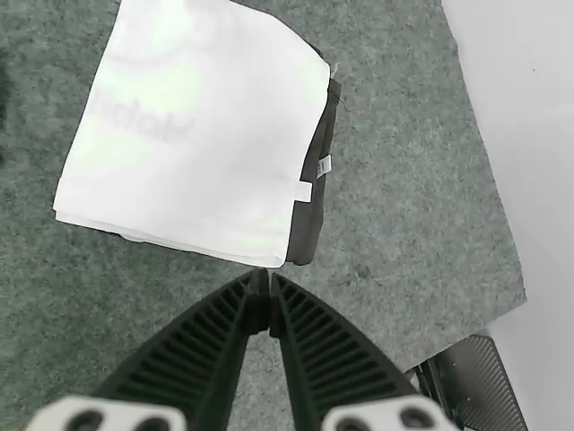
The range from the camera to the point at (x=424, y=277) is 16 inches.
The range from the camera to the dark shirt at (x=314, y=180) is 11 inches.
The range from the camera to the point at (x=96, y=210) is 9 inches.
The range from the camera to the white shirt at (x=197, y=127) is 10 inches.
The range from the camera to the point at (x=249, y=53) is 11 inches.
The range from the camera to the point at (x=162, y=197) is 10 inches.
